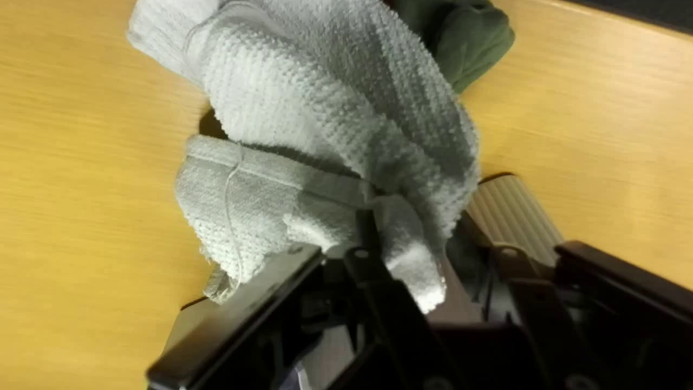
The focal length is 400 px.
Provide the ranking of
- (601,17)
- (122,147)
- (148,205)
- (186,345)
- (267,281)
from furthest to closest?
(148,205) > (122,147) > (601,17) > (267,281) > (186,345)

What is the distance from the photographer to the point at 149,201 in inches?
12.69

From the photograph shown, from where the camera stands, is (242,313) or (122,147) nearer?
(242,313)

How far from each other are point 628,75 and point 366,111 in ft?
0.621

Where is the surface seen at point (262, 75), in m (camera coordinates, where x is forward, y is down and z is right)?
(0.174, -0.053, -0.037)

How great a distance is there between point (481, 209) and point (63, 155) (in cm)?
30.6

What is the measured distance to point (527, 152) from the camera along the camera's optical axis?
28.1 cm

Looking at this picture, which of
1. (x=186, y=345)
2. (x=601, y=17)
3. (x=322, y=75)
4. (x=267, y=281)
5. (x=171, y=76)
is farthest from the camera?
(x=171, y=76)

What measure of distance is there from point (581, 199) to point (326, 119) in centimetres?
24.0

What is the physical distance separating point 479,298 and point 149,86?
0.239 metres

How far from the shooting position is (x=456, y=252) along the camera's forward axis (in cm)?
15.7

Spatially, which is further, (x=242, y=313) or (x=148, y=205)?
(x=148, y=205)

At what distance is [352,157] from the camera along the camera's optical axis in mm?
169

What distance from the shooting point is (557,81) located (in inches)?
9.75

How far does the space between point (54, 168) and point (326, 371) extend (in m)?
0.252

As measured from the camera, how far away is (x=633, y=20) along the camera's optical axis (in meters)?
0.226

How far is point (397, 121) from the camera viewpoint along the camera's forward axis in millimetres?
167

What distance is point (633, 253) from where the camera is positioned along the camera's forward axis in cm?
35.0

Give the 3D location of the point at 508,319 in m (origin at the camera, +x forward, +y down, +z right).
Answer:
(0.099, 0.031, 0.040)

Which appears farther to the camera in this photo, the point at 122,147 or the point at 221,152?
the point at 122,147

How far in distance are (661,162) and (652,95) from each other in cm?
6.1

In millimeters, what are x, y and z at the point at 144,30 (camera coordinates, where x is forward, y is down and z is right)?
(211, -88, -107)

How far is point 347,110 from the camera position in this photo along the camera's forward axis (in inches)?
6.51
